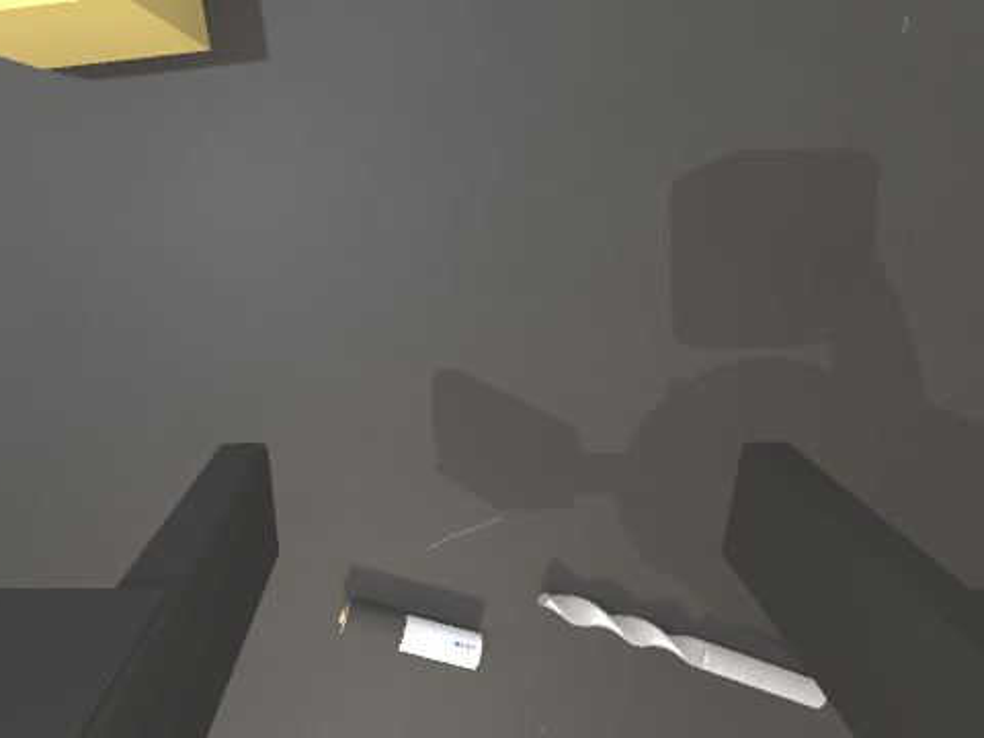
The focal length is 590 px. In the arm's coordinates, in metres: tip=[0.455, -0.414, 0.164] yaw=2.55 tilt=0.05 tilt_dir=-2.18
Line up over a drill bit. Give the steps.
Drill bit: at (691, 650)
Where the gripper would land: (469, 357)
Gap right in the picture ≈ 0.071 m
Gap up in the picture ≈ -0.096 m
Picture right, in the arm's axes = (cos(yaw), sin(yaw)) = (cos(2.55), sin(2.55)) = (-0.830, 0.558)
Picture up, in the arm's axes = (-sin(yaw), cos(yaw)) = (-0.558, -0.830)
Move = gap right × picture right + gap up × picture up = 0.071 × (-0.830, 0.558) + (-0.096) × (-0.558, -0.830) = (-0.005, 0.119) m
Goal = tip + move = (0.455, -0.414) + (-0.005, 0.119) = (0.450, -0.295) m
Length of the move = √((-0.005)² + 0.119²) = 0.119 m
Lined up before moving (within 0.02 m)? 0.119 ≥ 0.02, so no
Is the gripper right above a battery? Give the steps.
Battery: at (411, 634)
Where the gripper would land: (469, 357)
Gap right in the picture ≈ -0.018 m
Gap up in the picture ≈ -0.087 m
Picture right, in the arm's axes = (cos(yaw), sin(yaw)) = (cos(2.55), sin(2.55)) = (-0.830, 0.558)
Picture up, in the arm's axes = (-sin(yaw), cos(yaw)) = (-0.558, -0.830)
Move = gap right × picture right + gap up × picture up = -0.018 × (-0.830, 0.558) + (-0.087) × (-0.558, -0.830) = (0.063, 0.062) m
Goal = tip + move = (0.455, -0.414) + (0.063, 0.062) = (0.518, -0.352) m
Length of the move = √(0.063² + 0.062²) = 0.088 m
Lined up (within 0.02 m)? 0.088 ≥ 0.02, so no
